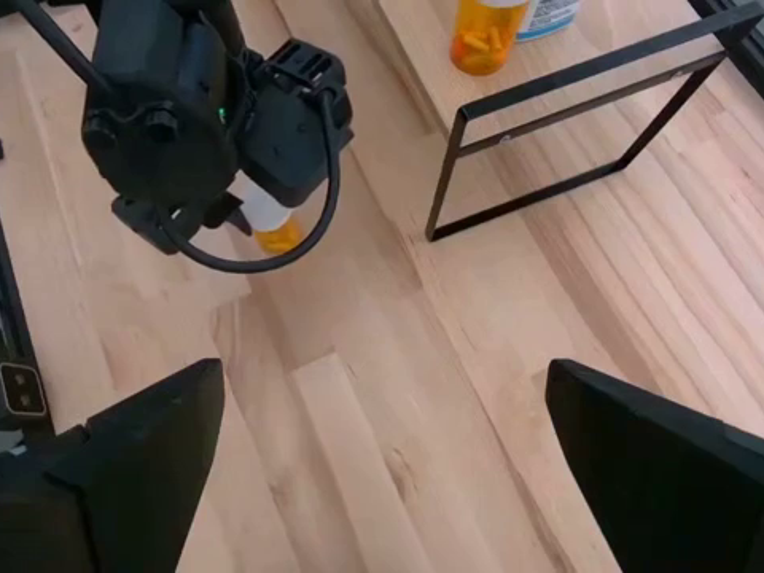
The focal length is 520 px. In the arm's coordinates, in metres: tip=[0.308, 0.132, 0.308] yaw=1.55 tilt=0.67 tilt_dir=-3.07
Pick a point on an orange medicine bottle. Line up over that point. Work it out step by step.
Orange medicine bottle: at (486, 34)
Where the gripper would land: (384, 436)
Gap right in the image ≈ 0.065 m
Gap up in the image ≈ 0.230 m
Image right, in the arm's axes = (cos(yaw), sin(yaw)) = (cos(1.55), sin(1.55)) = (0.021, 1.000)
Image up, in the arm's axes = (-sin(yaw), cos(yaw)) = (-1.000, 0.021)
Move = gap right × image right + gap up × image up = 0.065 × (0.021, 1.000) + 0.230 × (-1.000, 0.021) = (-0.229, 0.070) m
Goal = tip + move = (0.308, 0.132) + (-0.229, 0.070) = (0.079, 0.202) m
Distance to move = √((-0.229)² + 0.070²) = 0.239 m
Lined up before the move (within 0.02 m)? 0.239 ≥ 0.02, so no
